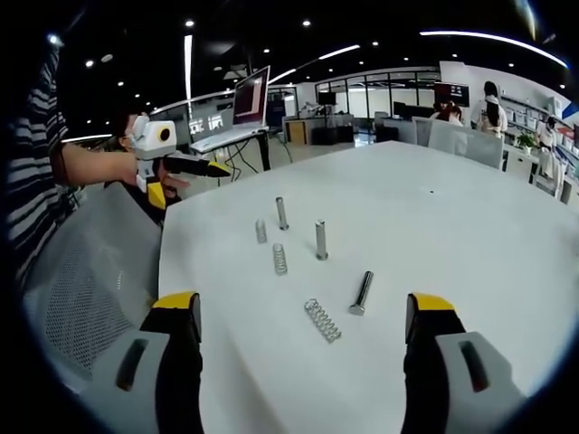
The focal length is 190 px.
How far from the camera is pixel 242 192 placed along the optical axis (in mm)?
531

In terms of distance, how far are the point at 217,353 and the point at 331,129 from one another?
505.3 cm

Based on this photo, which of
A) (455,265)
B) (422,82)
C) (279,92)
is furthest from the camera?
(279,92)

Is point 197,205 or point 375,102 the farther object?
point 375,102

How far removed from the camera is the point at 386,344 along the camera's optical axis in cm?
13.8

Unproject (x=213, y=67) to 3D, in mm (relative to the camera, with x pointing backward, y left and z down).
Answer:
(-3476, 2118, -3749)

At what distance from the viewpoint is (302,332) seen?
0.169 m

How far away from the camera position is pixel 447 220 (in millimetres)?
287

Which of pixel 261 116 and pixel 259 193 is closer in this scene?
pixel 259 193

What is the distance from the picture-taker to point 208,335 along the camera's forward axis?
0.166m

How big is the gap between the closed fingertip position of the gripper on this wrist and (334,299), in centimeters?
9.1

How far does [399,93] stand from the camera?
12.912ft

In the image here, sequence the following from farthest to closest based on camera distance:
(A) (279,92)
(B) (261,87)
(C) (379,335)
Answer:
(A) (279,92) → (B) (261,87) → (C) (379,335)

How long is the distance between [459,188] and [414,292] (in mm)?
417

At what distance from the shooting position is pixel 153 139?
0.229 metres

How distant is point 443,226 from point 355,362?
0.920 ft

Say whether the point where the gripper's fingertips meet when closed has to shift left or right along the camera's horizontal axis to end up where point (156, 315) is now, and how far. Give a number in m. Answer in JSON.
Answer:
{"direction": "left", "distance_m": 0.073}

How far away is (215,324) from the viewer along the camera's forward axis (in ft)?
0.594

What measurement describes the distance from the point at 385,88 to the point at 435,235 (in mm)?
5622

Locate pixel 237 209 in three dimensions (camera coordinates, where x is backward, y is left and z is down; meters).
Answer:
(-0.439, 0.141, -0.012)

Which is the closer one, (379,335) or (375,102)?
(379,335)

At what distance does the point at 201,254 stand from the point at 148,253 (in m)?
0.132

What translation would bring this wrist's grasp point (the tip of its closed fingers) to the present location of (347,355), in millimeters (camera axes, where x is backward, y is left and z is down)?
(-12, -43, 70)

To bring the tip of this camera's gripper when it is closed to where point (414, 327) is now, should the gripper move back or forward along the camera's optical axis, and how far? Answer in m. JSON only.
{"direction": "back", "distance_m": 0.057}

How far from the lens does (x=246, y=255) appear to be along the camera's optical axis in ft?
0.947

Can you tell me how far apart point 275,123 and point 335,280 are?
221.82 inches

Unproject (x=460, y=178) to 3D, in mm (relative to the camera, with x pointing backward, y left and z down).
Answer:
(-452, -535, -117)
